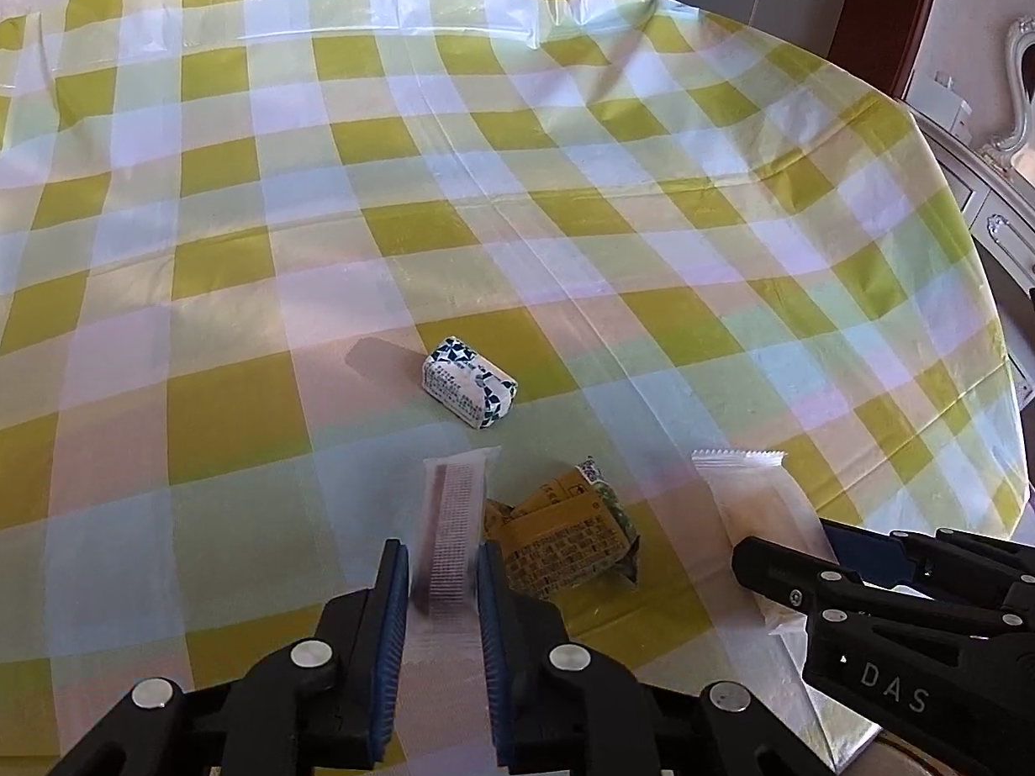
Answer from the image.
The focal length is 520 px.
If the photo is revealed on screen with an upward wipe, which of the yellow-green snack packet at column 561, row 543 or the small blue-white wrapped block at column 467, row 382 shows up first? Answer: the yellow-green snack packet
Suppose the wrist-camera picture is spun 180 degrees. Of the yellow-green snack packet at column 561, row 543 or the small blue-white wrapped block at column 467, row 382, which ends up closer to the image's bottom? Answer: the small blue-white wrapped block
